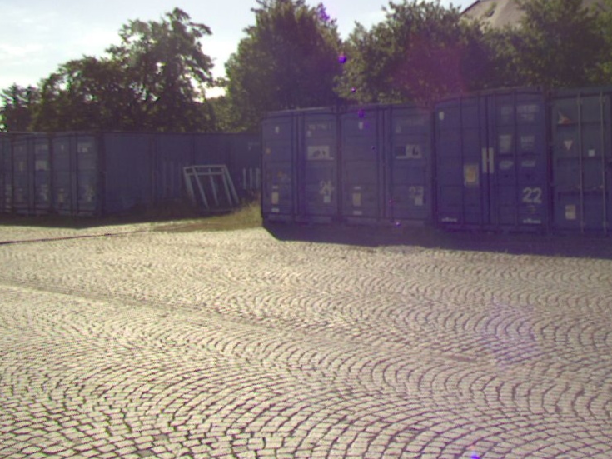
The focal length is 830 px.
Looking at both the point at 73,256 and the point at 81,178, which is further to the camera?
the point at 81,178

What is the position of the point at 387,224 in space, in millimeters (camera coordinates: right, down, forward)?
(1710, -106, 17150)

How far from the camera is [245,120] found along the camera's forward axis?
56716 millimetres

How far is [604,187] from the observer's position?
13.8 metres

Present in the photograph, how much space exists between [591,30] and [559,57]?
3013 mm

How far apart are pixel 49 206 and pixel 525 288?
2033 cm

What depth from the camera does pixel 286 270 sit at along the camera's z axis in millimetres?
11705

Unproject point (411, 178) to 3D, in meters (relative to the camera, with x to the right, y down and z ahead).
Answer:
(2.15, -0.99, 16.63)

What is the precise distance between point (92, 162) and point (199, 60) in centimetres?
3993

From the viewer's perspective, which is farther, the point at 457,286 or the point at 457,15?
the point at 457,15

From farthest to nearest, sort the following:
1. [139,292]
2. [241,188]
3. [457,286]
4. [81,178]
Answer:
1. [241,188]
2. [81,178]
3. [139,292]
4. [457,286]

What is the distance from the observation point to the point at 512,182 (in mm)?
15028

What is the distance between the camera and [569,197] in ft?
47.0

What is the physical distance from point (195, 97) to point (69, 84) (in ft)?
31.1

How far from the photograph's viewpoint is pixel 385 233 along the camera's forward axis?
16.4m

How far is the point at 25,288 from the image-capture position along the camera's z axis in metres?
11.3

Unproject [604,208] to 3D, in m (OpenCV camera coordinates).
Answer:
(5.10, -0.34, 13.82)

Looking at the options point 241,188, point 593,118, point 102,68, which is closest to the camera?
point 593,118

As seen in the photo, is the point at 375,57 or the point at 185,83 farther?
the point at 185,83

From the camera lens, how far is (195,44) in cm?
6651

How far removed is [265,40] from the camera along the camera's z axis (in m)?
55.0

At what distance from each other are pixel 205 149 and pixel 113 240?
10.2 m

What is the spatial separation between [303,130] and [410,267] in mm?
8027
